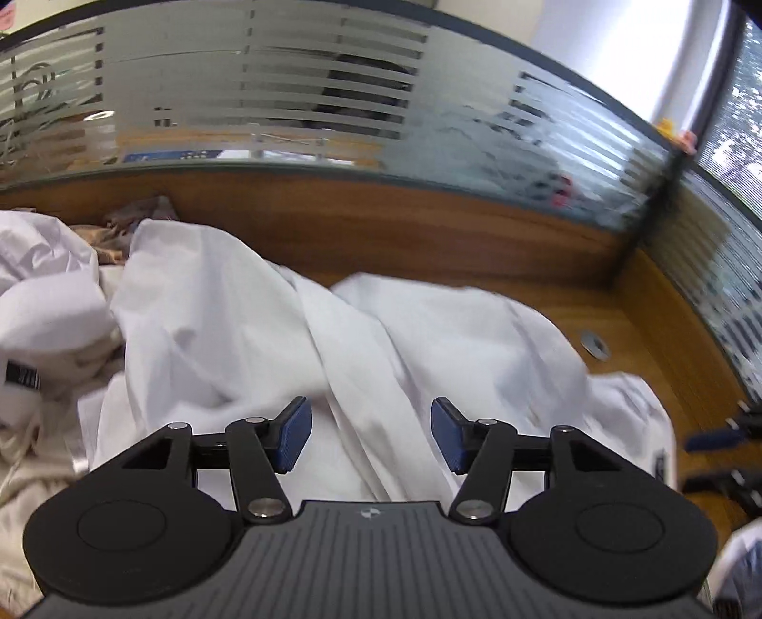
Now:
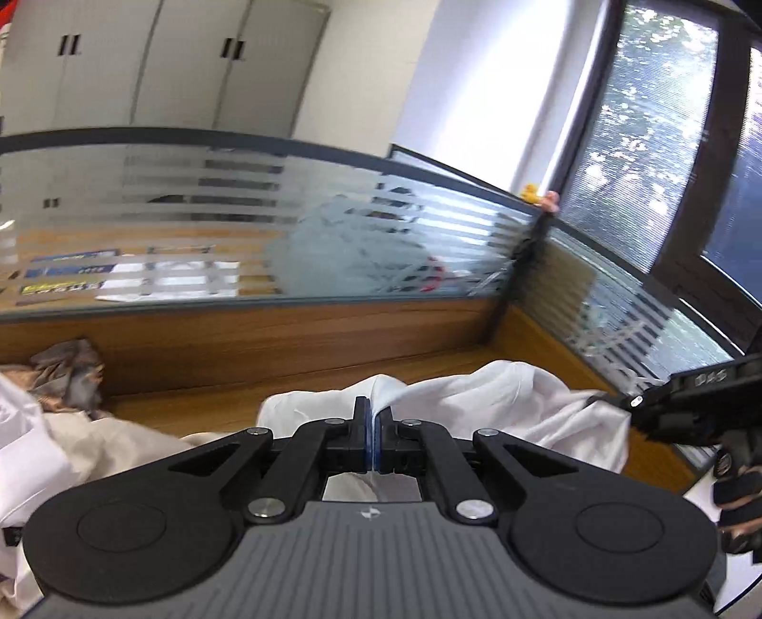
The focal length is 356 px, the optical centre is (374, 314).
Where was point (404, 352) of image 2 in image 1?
[521, 270]
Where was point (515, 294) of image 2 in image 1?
[644, 236]
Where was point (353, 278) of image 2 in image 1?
[476, 169]
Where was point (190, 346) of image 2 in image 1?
[282, 216]
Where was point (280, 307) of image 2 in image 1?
[391, 185]
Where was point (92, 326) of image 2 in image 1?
[174, 184]
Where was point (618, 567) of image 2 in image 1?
on the gripper
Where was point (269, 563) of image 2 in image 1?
on the gripper
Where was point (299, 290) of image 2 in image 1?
[414, 170]
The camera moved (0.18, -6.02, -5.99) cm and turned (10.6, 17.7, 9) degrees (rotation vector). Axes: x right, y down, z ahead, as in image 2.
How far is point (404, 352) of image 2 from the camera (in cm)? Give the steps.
In image 1: (521, 270)
Lens distortion: too large to triangulate
Estimated depth ≈ 67.4 cm
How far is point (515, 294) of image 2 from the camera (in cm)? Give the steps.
In image 1: (644, 236)
Lens distortion: too large to triangulate
Estimated depth ≈ 74.5 cm
